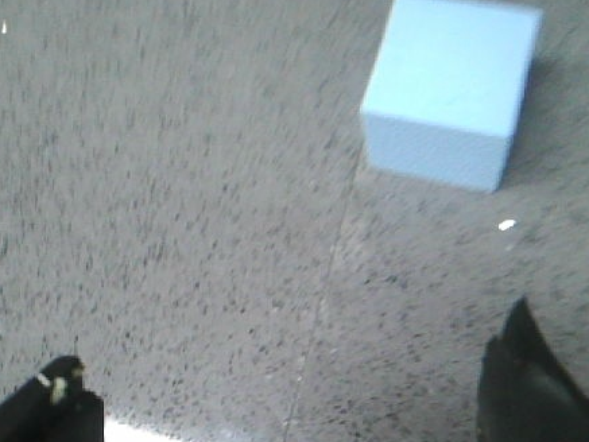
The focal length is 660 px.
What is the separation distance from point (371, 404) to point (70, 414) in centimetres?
21.1

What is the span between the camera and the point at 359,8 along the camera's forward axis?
36.7 centimetres

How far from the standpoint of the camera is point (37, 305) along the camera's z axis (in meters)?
0.332

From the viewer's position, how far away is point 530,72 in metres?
0.338

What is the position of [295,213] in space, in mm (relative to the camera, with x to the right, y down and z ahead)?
(1, -4, 329)

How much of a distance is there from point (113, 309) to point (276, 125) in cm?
12.5

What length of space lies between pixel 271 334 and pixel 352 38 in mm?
166

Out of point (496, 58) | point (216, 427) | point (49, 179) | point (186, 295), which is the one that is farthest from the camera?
point (49, 179)

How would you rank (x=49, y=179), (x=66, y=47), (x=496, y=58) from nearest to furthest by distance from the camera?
(x=496, y=58)
(x=49, y=179)
(x=66, y=47)

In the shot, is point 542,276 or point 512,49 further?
point 542,276

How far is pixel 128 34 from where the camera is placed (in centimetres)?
38.3

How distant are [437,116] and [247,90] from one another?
123 mm

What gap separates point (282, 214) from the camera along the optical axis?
0.330 metres

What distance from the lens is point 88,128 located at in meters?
0.363

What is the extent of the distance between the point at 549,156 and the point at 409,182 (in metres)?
0.066

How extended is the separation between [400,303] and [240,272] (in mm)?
78

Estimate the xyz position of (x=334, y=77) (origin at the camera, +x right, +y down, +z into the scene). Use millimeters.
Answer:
(21, -76, 353)

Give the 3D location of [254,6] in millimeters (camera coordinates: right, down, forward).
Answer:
(-23, -122, 377)

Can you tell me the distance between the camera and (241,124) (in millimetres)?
351

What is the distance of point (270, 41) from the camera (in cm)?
36.7

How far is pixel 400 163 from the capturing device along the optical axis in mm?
316

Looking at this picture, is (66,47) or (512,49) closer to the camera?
(512,49)

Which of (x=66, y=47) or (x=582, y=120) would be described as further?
(x=66, y=47)
